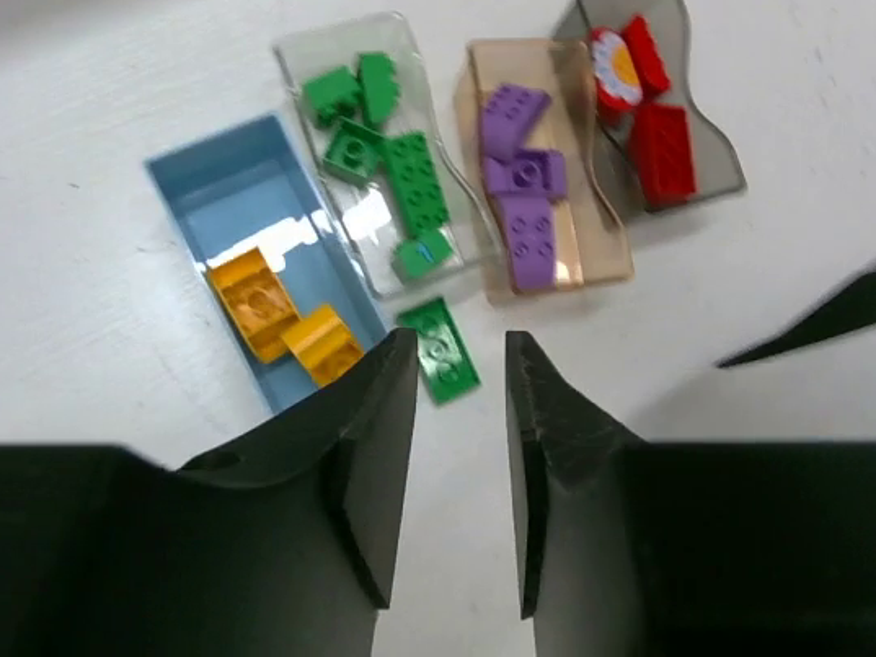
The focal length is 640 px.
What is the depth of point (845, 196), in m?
0.531
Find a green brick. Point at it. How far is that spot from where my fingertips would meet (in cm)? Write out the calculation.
Where the fingertips would meet: pixel (458, 344), depth ≈ 14.9 cm
Green brick: pixel (449, 370), depth ≈ 41.5 cm
Ahead = object depth - fingertip depth = 41.5 - 14.9 = 26.6 cm
Right of the fingertips ≈ -1.6 cm
Down from the fingertips ≈ 4.7 cm
Total distance = √(ahead² + right² + down²) = √(26.6² + (-1.6)² + 4.7²) = 27.1 cm
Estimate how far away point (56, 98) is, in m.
0.387
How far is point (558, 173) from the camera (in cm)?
44.2
